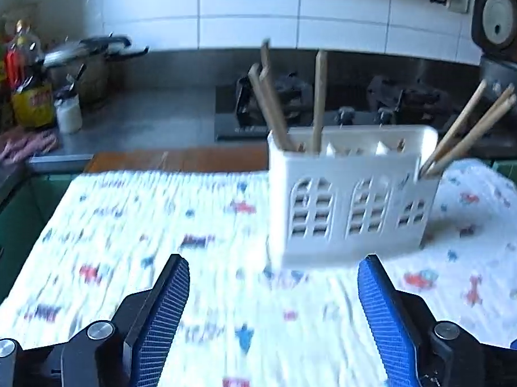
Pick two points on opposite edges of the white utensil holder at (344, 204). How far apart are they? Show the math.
True span ~ 15.5 cm
Edge pixels: (353, 126), (354, 263)
Apparent span = sqrt((354 - 353)**2 + (263 - 126)**2) = 137 px
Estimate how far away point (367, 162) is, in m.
0.327
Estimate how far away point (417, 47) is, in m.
1.179
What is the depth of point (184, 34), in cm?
105.7
